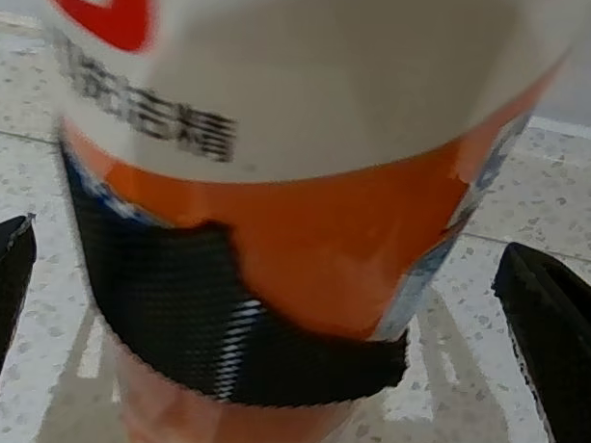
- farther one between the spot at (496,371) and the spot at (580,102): the spot at (580,102)
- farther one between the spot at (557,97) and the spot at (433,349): the spot at (557,97)
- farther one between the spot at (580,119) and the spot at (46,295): the spot at (580,119)
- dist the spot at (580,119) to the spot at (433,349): 10 cm
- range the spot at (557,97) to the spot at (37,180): 19 cm
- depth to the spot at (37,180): 22 cm
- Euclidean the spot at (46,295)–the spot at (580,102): 20 cm
